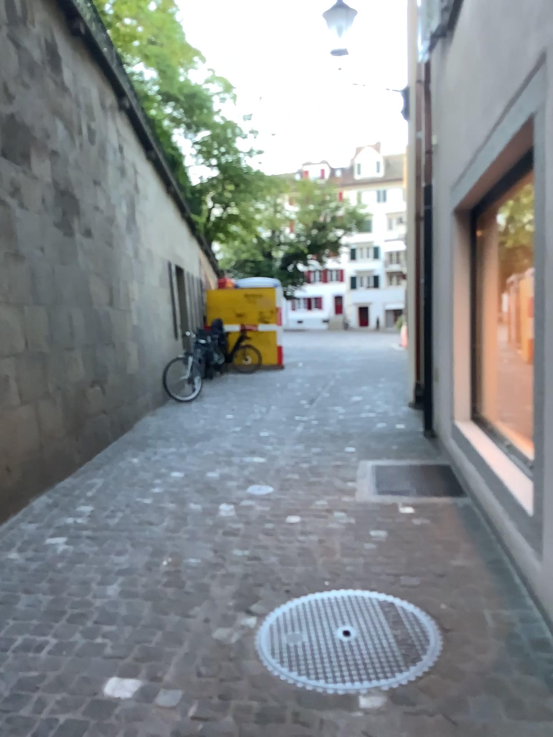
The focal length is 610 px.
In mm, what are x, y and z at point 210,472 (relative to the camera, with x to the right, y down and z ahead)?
(-512, 880, 4781)

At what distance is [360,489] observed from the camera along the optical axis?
4.28m

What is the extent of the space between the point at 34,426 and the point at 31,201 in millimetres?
1633

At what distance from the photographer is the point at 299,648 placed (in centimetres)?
231

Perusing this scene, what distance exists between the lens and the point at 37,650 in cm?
231

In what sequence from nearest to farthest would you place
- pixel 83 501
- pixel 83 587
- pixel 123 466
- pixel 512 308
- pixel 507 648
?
pixel 507 648 < pixel 83 587 < pixel 512 308 < pixel 83 501 < pixel 123 466

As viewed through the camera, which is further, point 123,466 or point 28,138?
point 123,466

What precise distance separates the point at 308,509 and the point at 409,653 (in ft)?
5.57

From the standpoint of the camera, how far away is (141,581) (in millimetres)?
2902

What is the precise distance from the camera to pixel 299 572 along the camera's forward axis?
9.77 ft

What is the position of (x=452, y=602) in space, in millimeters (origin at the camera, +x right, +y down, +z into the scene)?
(757, 1033, 2598)

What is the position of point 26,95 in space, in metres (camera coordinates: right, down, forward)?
(-1.81, -1.92, 4.40)

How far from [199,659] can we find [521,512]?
64.4 inches

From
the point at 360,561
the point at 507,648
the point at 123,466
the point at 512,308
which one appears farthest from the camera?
the point at 123,466

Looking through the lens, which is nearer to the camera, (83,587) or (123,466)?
(83,587)

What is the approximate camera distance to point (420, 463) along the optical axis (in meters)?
4.92

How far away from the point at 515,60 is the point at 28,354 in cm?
347

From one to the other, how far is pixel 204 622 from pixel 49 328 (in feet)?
9.41

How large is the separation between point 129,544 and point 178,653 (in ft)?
3.72

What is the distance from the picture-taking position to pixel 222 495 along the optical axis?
4.22 m

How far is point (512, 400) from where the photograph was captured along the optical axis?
3602mm

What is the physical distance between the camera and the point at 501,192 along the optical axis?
367 centimetres
